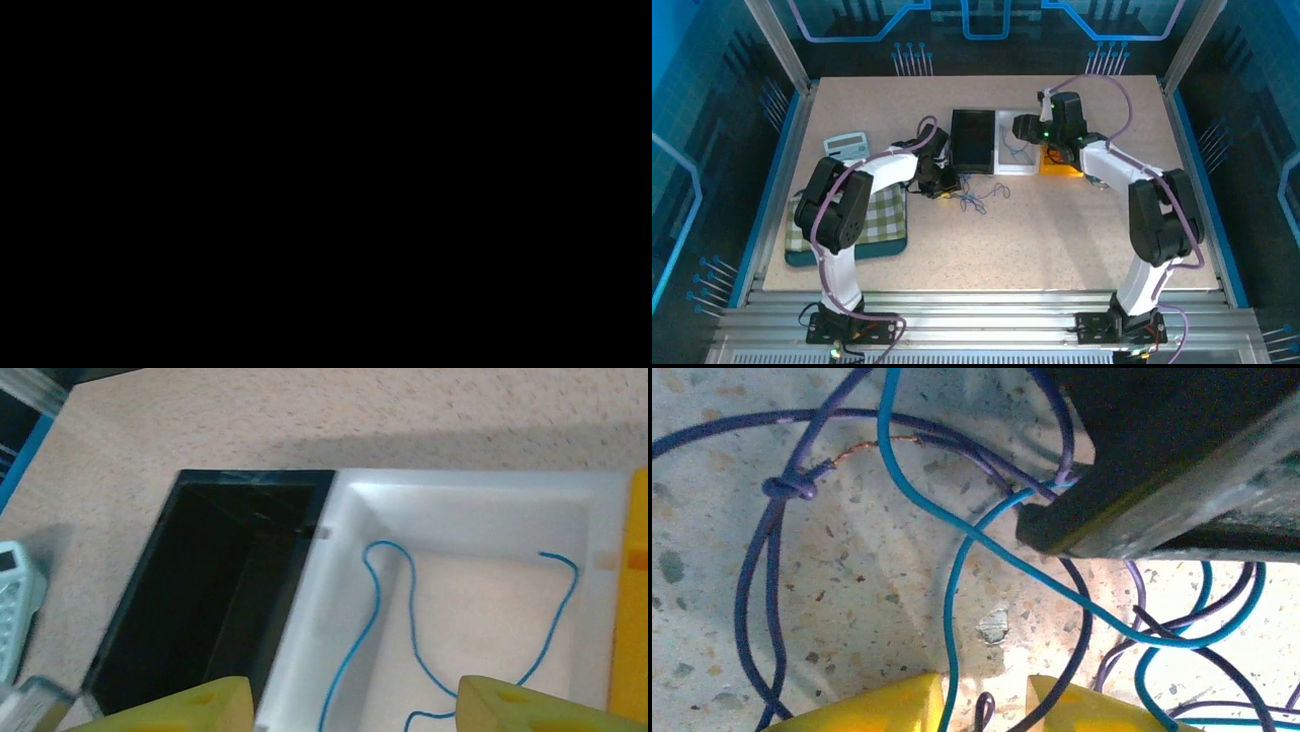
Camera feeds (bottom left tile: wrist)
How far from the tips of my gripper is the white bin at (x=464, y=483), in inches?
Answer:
I'd put it at 4.4 inches.
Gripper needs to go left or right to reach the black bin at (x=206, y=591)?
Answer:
My answer: left.
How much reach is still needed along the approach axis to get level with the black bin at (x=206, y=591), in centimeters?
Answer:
Roughly 16.9 centimeters.
